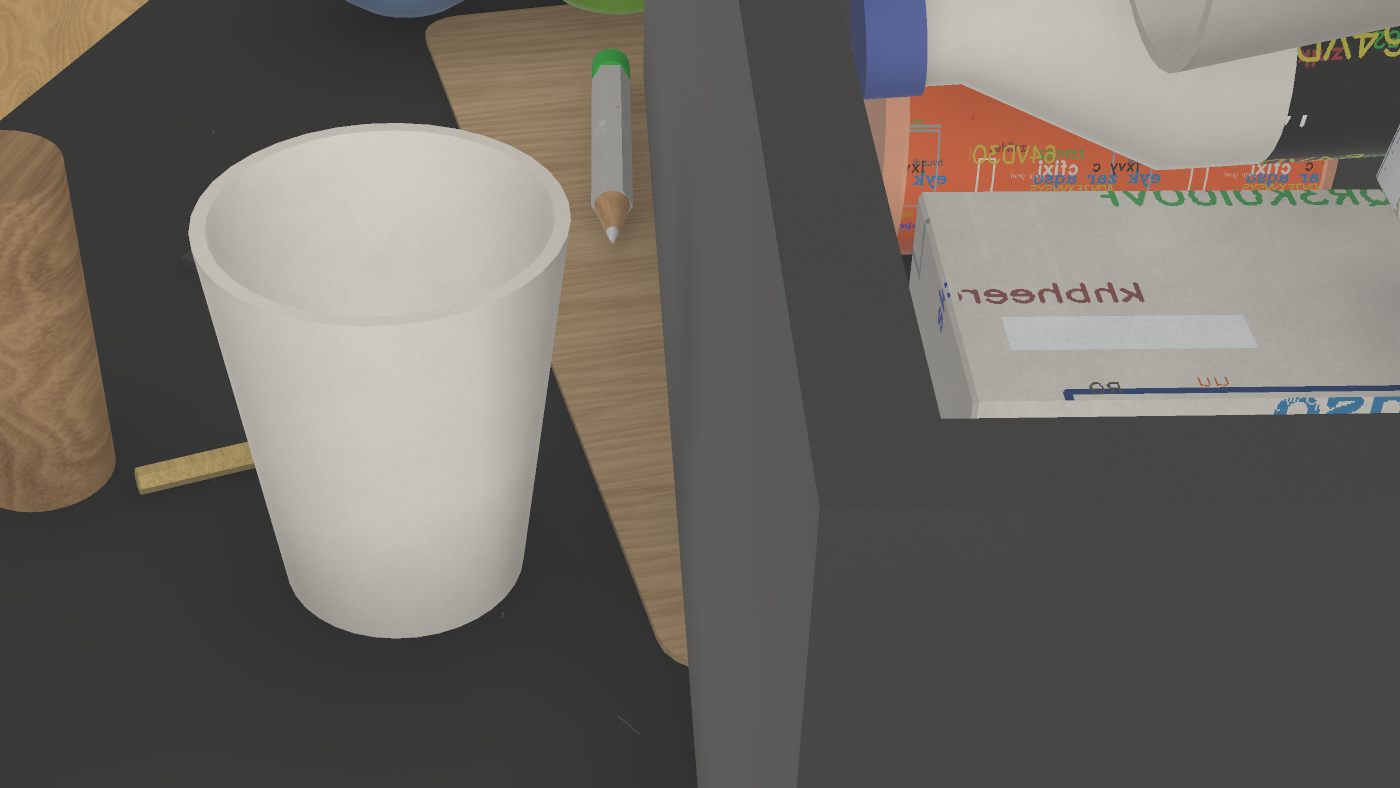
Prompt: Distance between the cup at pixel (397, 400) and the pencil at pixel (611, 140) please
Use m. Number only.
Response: 0.201

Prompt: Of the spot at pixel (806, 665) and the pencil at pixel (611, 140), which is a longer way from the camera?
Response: pencil at pixel (611, 140)

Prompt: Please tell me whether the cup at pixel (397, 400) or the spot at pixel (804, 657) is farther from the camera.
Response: cup at pixel (397, 400)

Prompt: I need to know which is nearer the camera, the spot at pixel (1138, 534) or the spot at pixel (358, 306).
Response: spot at pixel (1138, 534)

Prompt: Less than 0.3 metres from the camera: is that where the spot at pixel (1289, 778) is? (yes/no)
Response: yes

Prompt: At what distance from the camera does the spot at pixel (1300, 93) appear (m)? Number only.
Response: 0.439

